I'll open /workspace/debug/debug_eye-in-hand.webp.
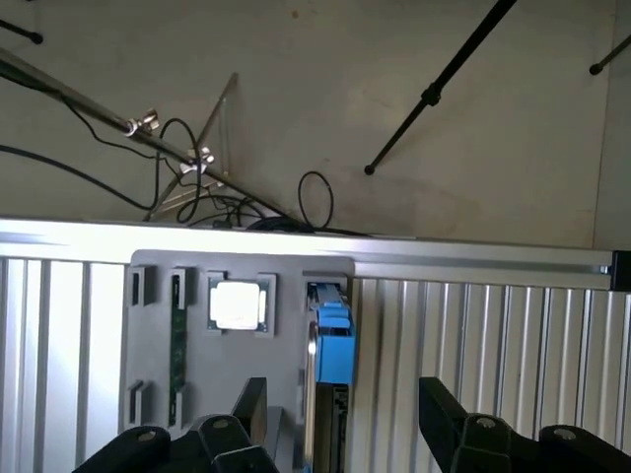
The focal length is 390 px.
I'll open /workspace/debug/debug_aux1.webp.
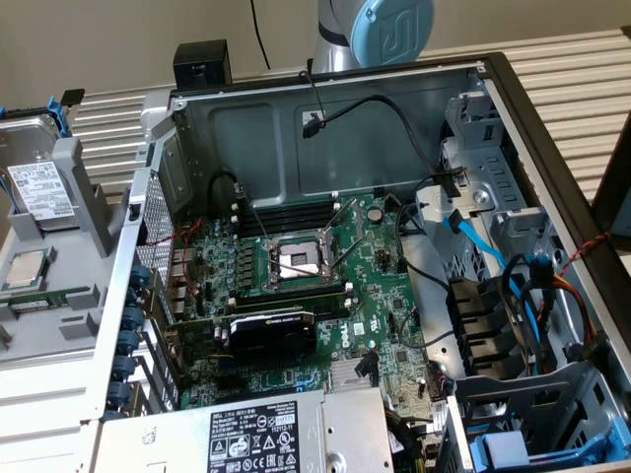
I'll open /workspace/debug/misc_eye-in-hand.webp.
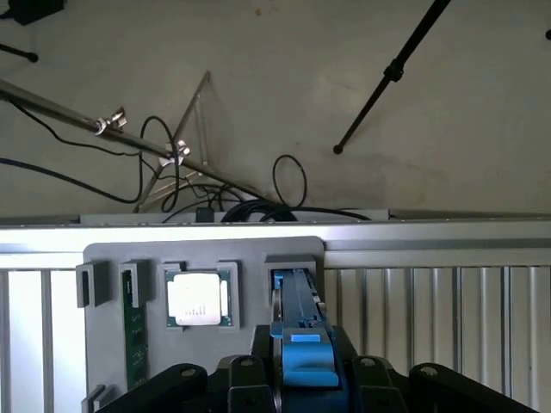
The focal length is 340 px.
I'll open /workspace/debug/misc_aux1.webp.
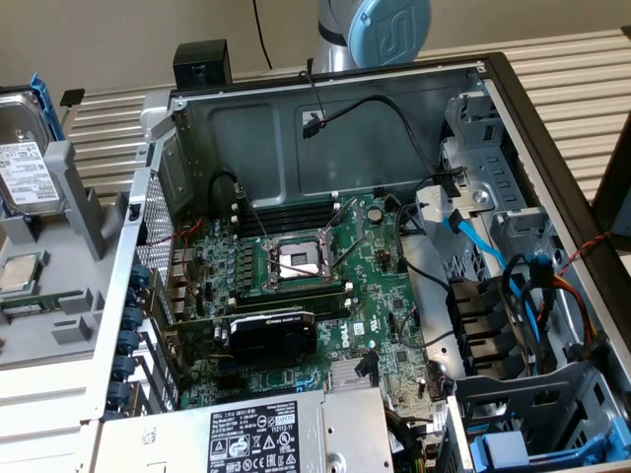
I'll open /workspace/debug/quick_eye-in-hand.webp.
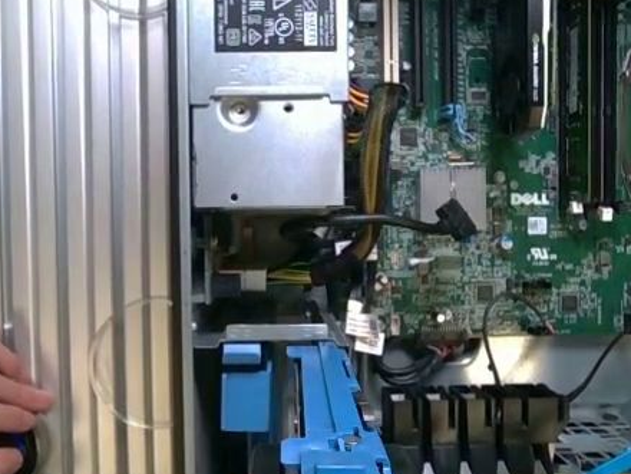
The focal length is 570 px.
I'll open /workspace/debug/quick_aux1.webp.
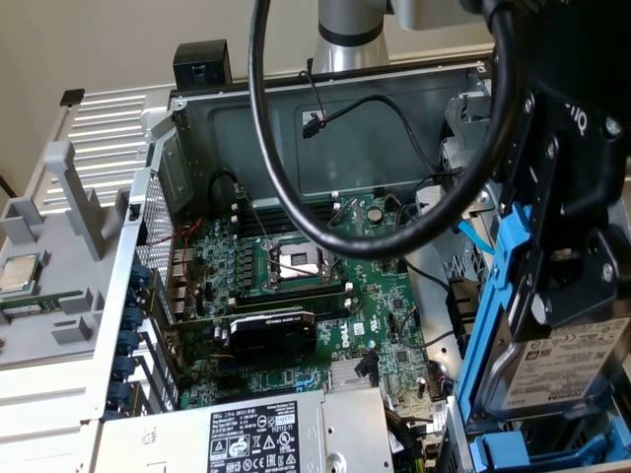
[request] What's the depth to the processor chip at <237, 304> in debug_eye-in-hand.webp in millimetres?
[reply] The processor chip at <237, 304> in debug_eye-in-hand.webp is at a depth of 348 mm.
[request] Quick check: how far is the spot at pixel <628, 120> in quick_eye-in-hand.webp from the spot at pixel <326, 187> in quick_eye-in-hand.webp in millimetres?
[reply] Going straight from the spot at pixel <628, 120> in quick_eye-in-hand.webp to the spot at pixel <326, 187> in quick_eye-in-hand.webp covers 268 mm.
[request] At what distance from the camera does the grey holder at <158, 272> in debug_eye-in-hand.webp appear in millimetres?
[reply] The depth of the grey holder at <158, 272> in debug_eye-in-hand.webp is 360 mm.
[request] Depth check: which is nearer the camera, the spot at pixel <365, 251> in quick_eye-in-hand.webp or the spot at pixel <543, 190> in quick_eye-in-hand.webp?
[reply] The nearer to the camera, of the spot at pixel <365, 251> in quick_eye-in-hand.webp and the spot at pixel <543, 190> in quick_eye-in-hand.webp, is the spot at pixel <365, 251> in quick_eye-in-hand.webp.
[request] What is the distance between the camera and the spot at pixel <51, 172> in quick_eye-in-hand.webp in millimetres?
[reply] Judging by eye, the spot at pixel <51, 172> in quick_eye-in-hand.webp is 400 mm from the camera.
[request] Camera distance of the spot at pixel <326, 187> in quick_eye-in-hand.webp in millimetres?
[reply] Along the camera's viewing axis, the spot at pixel <326, 187> in quick_eye-in-hand.webp is 237 mm out.
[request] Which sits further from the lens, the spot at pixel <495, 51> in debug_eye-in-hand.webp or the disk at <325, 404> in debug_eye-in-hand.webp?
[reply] Of the disk at <325, 404> in debug_eye-in-hand.webp and the spot at pixel <495, 51> in debug_eye-in-hand.webp, the one farther from the camera is the spot at pixel <495, 51> in debug_eye-in-hand.webp.
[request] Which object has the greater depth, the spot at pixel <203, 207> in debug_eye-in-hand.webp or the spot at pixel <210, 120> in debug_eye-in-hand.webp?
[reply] Seen from the camera, of the spot at pixel <203, 207> in debug_eye-in-hand.webp and the spot at pixel <210, 120> in debug_eye-in-hand.webp the further one is the spot at pixel <203, 207> in debug_eye-in-hand.webp.
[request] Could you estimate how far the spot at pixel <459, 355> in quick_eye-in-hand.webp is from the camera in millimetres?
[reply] Measured from the camera, the spot at pixel <459, 355> in quick_eye-in-hand.webp is 405 mm away.
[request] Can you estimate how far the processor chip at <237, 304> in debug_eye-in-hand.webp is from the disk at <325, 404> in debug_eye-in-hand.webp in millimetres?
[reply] Measured in 3D, the distance from the disk at <325, 404> in debug_eye-in-hand.webp to the processor chip at <237, 304> in debug_eye-in-hand.webp is 155 mm.
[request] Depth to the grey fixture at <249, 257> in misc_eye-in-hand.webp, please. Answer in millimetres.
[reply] The distance from the camera to the grey fixture at <249, 257> in misc_eye-in-hand.webp is 285 mm.
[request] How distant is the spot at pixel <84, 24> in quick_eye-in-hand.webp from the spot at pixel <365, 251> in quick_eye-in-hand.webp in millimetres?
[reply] Between the spot at pixel <365, 251> in quick_eye-in-hand.webp and the spot at pixel <84, 24> in quick_eye-in-hand.webp, the distance is 265 mm.
